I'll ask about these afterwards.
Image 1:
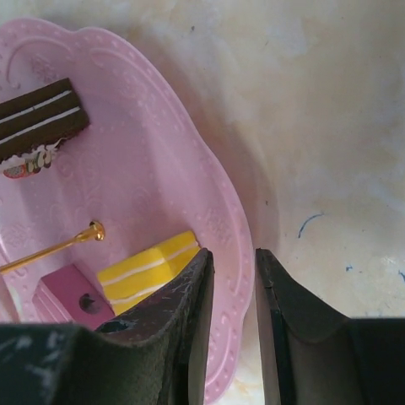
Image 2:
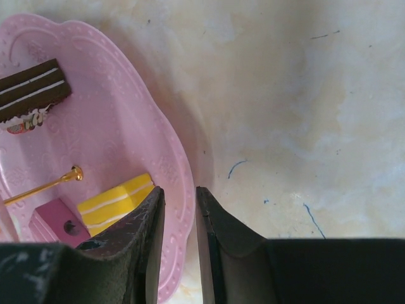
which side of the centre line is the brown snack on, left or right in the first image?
left
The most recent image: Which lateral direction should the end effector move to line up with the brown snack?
left
